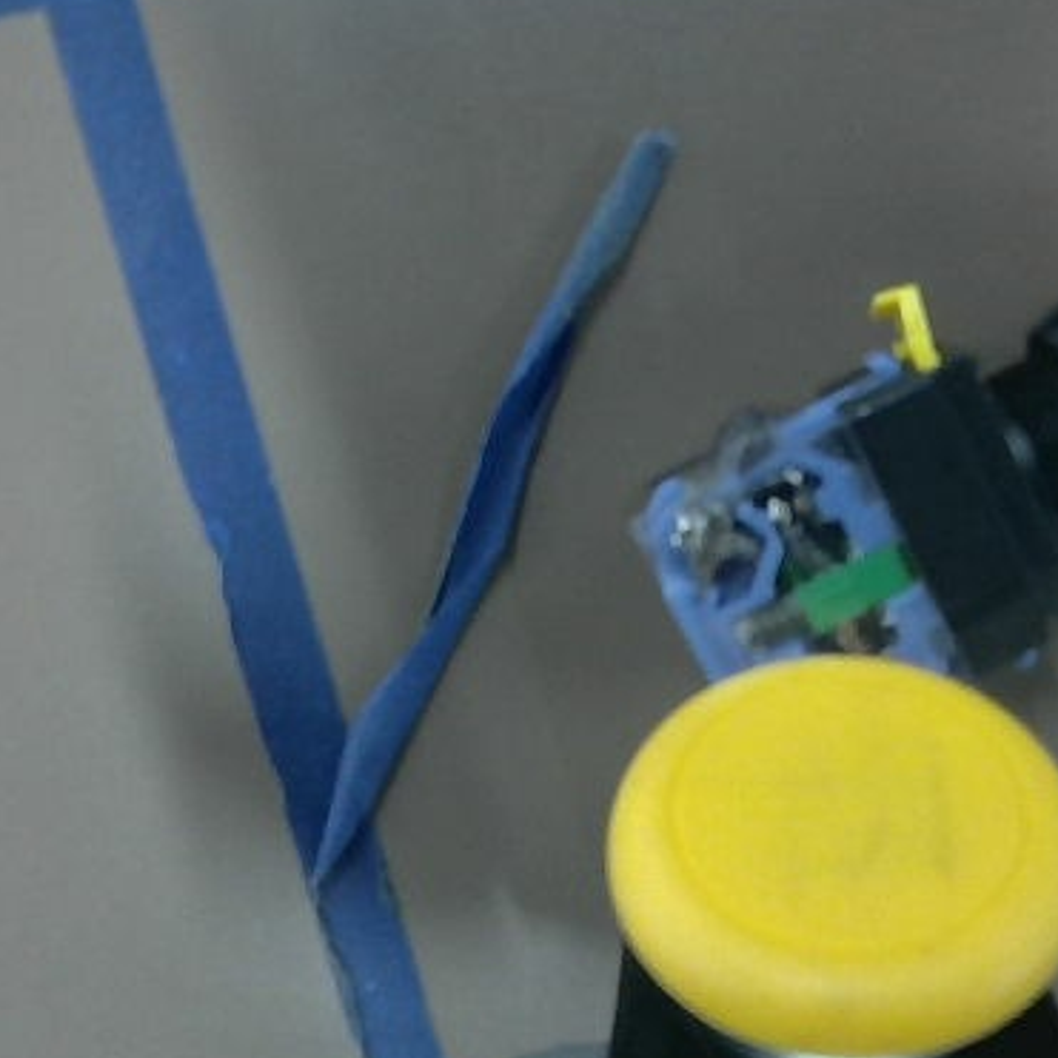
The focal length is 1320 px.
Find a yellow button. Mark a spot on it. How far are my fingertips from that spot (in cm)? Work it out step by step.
Where the fingertips would meet: at (816, 985), depth ≈ 16.0 cm
Yellow button: at (851, 842), depth ≈ 12.0 cm
Ahead = object depth − fingertip depth = 12.0 − 16.0 = -4.0 cm
Right of the fingertips ≈ 0.0 cm
Down from the fingertips ≈ -2.8 cm
Straight-line distance = √(ahead² + right² + down²) = √((-4.0)² + 0.0² + (-2.8)²) = 4.9 cm
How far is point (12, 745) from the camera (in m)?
0.157
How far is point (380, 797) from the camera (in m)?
0.160
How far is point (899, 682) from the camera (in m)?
0.130
